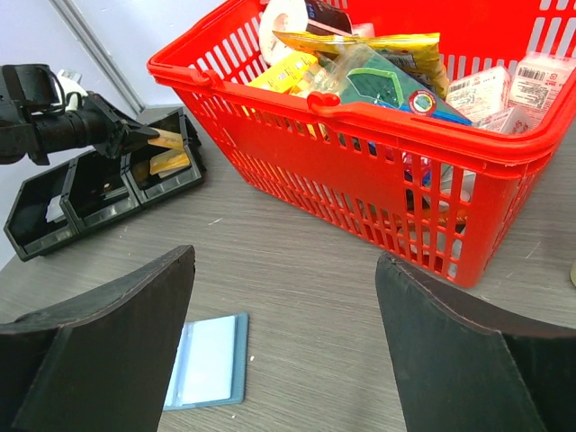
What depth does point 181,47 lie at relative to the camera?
454 mm

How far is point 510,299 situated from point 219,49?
0.48 meters

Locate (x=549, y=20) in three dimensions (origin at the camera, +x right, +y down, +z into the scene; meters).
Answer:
(0.282, -0.212, 0.379)

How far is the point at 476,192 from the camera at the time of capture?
237 mm

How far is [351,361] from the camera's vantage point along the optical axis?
37.1cm

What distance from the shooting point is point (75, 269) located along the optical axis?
1.980ft

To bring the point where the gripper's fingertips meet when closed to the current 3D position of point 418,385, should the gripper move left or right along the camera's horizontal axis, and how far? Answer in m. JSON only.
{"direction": "right", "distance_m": 0.040}

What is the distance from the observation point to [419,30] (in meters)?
0.48

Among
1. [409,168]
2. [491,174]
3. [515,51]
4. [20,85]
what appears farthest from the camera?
[20,85]

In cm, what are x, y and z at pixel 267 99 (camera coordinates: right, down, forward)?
(-1.8, -9.9, 30.1)

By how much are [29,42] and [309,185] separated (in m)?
0.72

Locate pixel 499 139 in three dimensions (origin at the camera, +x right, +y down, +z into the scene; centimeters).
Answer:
(11.2, -4.1, 18.7)

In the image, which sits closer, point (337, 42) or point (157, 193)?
point (337, 42)

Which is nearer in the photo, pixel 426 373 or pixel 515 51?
pixel 426 373

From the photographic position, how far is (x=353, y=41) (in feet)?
1.10

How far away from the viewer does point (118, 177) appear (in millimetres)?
729

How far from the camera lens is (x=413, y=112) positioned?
1.014ft

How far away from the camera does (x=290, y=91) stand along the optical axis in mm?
457

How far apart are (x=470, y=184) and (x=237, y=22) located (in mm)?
401

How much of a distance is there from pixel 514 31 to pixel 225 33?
0.36 meters

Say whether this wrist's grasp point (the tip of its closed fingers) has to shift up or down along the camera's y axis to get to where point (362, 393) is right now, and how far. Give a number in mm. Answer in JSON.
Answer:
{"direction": "down", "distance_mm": 160}

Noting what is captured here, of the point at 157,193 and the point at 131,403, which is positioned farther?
the point at 157,193

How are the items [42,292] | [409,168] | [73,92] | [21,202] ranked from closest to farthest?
1. [409,168]
2. [73,92]
3. [42,292]
4. [21,202]

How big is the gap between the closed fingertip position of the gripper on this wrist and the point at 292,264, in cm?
32.5

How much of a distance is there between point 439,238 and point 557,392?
30.2 centimetres

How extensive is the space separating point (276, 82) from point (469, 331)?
43.5 centimetres

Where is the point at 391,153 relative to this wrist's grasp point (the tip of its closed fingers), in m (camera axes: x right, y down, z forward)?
(0.082, -0.066, 0.125)
